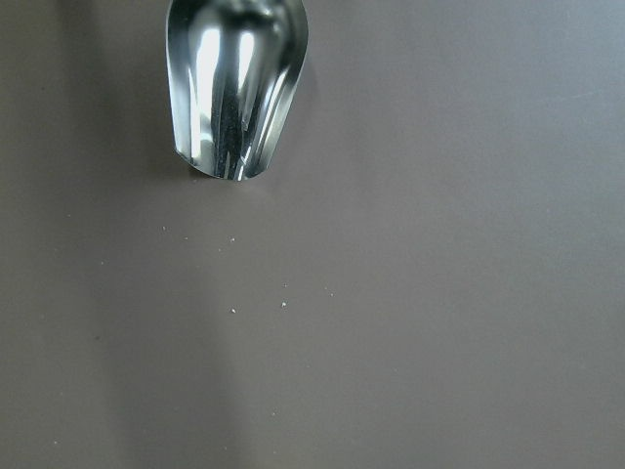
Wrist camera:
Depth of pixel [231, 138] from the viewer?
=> Depth: 328 mm.
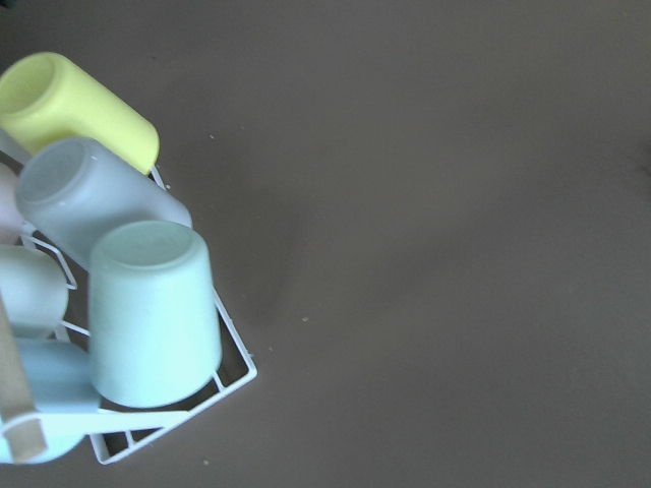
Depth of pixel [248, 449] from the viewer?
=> Depth: 347 mm.
